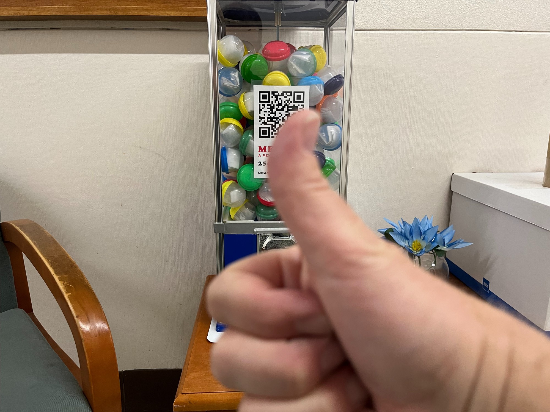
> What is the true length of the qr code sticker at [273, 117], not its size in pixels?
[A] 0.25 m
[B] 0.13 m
B
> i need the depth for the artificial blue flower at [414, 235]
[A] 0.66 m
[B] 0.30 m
A
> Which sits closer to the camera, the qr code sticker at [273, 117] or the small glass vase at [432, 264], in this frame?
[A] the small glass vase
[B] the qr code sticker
B
